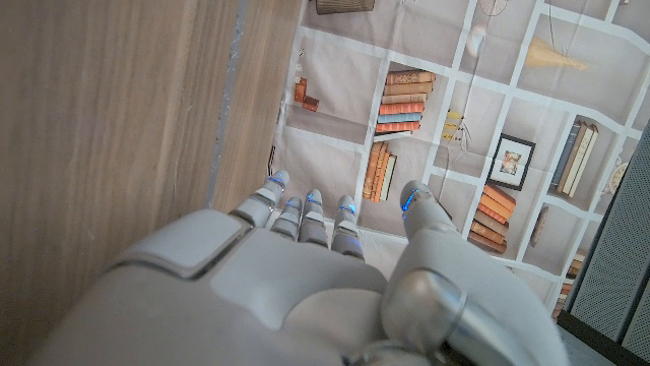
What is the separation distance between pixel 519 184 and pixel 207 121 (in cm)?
67.3

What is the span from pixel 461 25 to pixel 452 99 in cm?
13.4

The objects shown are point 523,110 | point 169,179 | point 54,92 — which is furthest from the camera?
point 523,110

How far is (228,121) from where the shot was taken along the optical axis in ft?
0.841

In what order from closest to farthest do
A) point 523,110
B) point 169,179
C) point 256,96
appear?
1. point 169,179
2. point 256,96
3. point 523,110

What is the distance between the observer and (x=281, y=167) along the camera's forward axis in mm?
496

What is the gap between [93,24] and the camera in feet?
0.334

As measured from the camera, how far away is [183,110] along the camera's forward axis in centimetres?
17.8

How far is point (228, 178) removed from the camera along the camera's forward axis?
0.294m

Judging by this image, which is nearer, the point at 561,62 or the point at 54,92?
the point at 54,92

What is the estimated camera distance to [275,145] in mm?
488

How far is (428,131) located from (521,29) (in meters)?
0.266

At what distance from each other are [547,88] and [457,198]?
29.1cm

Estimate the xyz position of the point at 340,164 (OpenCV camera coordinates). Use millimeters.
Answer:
(44, -51, 506)

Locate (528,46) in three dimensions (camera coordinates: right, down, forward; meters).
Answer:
(0.444, -0.281, 0.481)

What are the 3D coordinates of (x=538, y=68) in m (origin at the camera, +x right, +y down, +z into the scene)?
(0.475, -0.242, 0.491)

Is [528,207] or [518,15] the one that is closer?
[518,15]

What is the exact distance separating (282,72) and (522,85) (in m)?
0.522

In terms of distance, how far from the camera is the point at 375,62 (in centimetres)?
47.3

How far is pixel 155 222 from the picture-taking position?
0.580 feet

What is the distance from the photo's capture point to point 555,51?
1.594ft

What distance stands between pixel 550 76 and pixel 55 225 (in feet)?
2.561
